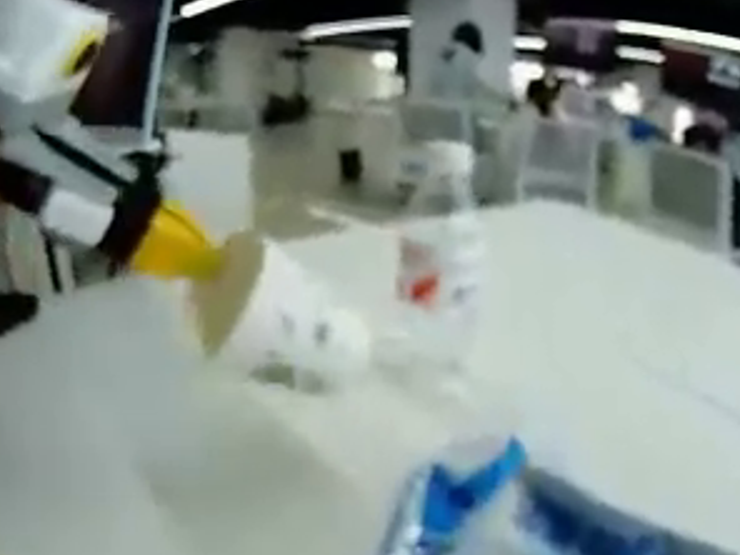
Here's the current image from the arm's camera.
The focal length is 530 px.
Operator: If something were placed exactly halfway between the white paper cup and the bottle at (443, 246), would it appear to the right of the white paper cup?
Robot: Yes.
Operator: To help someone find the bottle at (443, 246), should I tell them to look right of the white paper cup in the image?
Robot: Yes.
